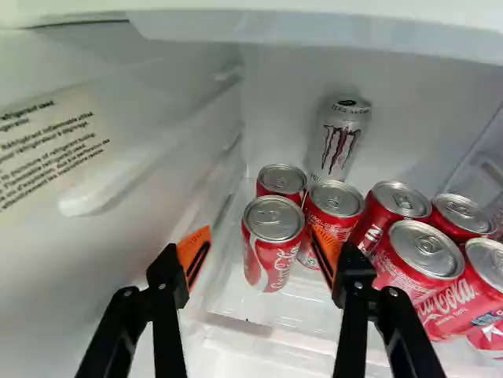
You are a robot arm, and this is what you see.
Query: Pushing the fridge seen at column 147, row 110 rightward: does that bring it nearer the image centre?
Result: yes
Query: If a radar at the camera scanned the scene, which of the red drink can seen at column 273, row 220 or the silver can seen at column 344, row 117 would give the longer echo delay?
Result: the silver can
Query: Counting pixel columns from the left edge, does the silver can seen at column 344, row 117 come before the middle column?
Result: no
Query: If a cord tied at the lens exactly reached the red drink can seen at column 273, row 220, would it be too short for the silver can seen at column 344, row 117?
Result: yes
